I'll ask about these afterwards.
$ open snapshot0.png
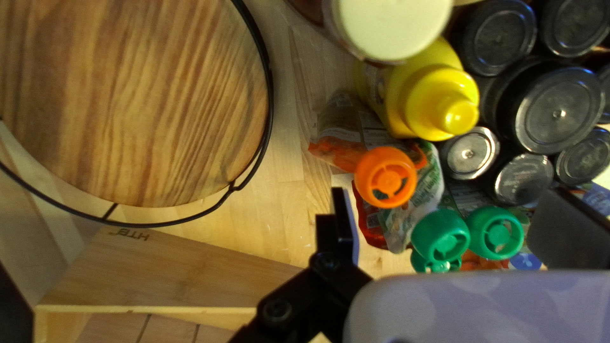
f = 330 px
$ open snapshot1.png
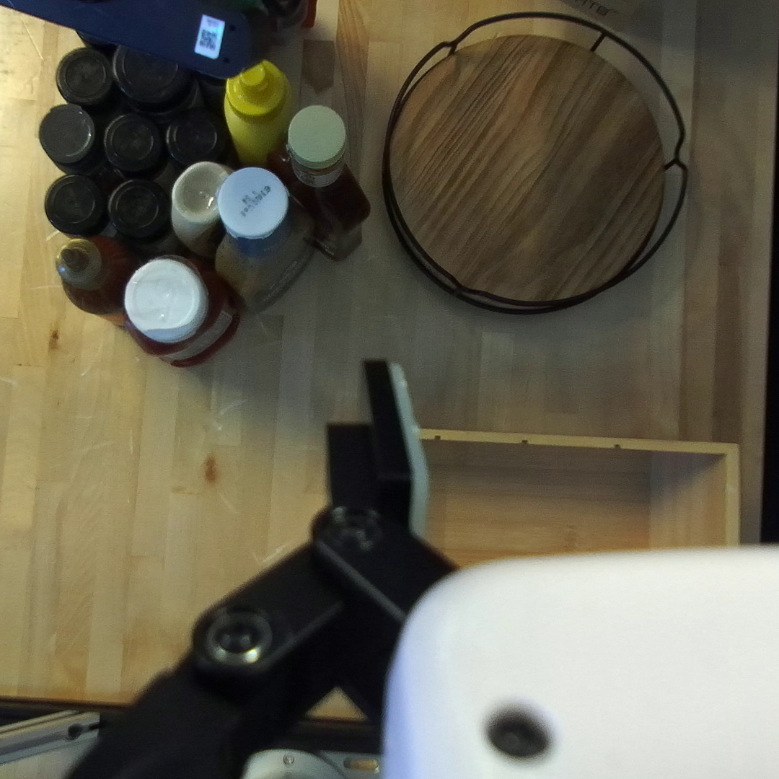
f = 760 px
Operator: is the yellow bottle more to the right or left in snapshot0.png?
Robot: right
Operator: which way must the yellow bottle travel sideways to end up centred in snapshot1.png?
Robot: right
